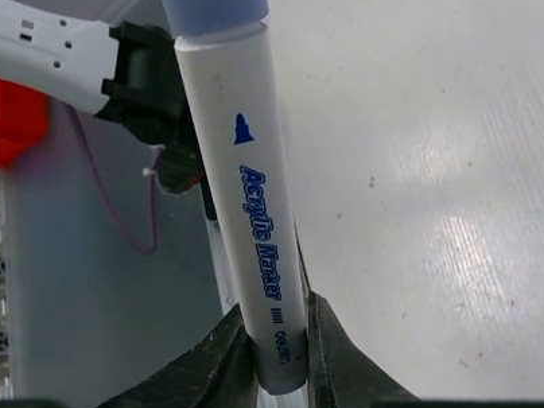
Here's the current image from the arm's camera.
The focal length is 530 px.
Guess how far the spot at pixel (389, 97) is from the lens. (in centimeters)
approx. 45.5 cm
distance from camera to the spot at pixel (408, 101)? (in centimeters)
approx. 44.2 cm
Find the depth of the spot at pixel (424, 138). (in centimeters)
approx. 42.5 cm
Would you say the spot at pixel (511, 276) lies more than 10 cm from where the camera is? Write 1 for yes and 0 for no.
1
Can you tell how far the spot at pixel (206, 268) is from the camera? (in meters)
approx. 0.547 m
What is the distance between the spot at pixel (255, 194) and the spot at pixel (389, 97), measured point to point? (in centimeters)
approx. 38.3 cm
